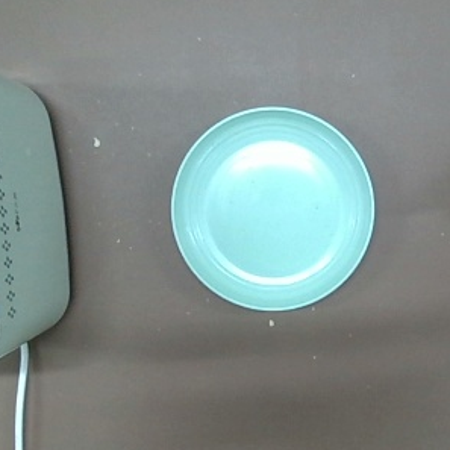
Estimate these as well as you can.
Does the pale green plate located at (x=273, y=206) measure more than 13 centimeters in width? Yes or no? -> yes
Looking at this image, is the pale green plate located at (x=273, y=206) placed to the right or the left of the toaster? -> right
